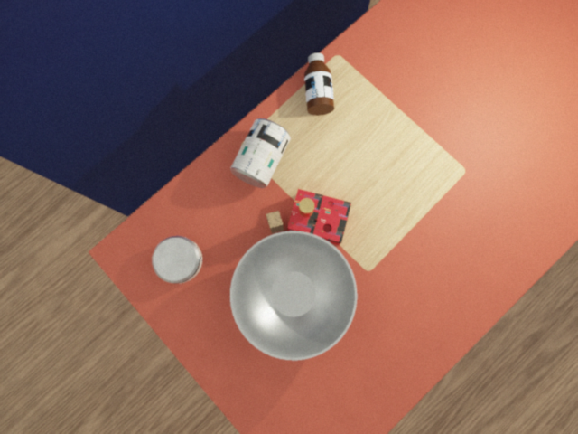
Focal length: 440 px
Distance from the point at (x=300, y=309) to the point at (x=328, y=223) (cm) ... 16.5 centimetres
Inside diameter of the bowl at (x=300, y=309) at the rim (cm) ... 20.1 centimetres
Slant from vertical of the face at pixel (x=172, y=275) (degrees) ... 89 degrees
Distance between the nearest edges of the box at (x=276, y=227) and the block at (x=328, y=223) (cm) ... 0.8 centimetres
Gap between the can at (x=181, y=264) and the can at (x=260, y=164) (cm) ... 14.4 centimetres
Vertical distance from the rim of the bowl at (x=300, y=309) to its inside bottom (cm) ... 8.4 centimetres
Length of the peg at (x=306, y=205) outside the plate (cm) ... 4.2 centimetres
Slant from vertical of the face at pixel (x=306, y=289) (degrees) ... 90 degrees
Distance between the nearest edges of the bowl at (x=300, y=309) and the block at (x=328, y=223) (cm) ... 1.1 centimetres
